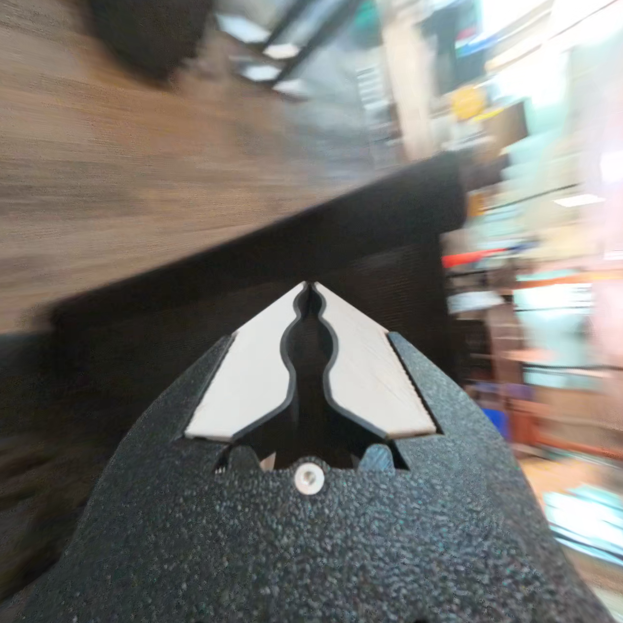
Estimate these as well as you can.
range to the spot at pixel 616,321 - 3414mm.
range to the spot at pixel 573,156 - 3667mm.
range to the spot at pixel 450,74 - 2092mm.
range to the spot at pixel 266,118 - 1455mm.
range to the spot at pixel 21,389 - 363mm.
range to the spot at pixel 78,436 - 362mm.
